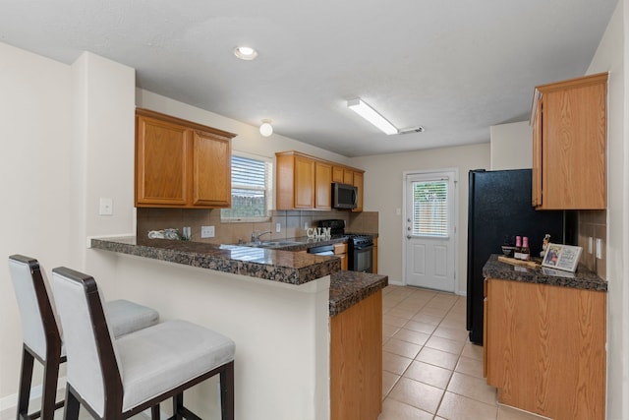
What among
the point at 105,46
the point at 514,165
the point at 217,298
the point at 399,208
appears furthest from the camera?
the point at 399,208

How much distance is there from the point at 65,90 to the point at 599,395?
4071 millimetres

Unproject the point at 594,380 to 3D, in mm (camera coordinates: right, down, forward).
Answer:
(1649, 1003, 1784)

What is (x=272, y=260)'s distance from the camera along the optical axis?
46.7 inches

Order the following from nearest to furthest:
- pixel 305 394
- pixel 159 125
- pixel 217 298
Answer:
pixel 305 394
pixel 217 298
pixel 159 125

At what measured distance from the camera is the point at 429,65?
7.38 ft

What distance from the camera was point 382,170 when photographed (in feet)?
18.6

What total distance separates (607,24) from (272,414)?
2.77 meters

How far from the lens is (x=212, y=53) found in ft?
6.88

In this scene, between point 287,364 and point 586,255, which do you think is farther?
point 586,255

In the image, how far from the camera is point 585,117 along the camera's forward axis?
182 cm

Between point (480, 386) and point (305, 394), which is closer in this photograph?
point (305, 394)

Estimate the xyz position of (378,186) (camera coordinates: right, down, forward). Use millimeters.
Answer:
(1218, -446, 5727)

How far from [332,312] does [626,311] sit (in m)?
1.43

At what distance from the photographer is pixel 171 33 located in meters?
1.87

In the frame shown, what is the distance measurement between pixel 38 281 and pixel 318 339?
123cm

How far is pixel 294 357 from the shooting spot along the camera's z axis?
131cm

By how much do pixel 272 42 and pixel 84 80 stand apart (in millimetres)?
1367

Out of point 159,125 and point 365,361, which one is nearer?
point 365,361

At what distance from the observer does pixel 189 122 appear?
2.71 m

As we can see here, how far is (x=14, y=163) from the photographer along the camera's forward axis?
202cm

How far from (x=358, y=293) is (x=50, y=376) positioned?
55.9 inches

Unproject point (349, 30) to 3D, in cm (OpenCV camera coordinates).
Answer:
(21, -108, 181)
